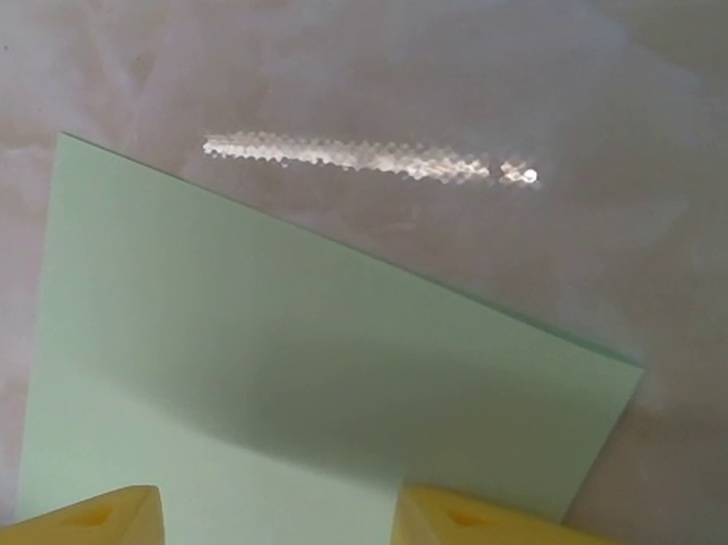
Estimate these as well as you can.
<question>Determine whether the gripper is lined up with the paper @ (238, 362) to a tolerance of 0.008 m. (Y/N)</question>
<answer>N</answer>
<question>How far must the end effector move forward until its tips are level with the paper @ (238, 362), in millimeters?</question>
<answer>16 mm</answer>
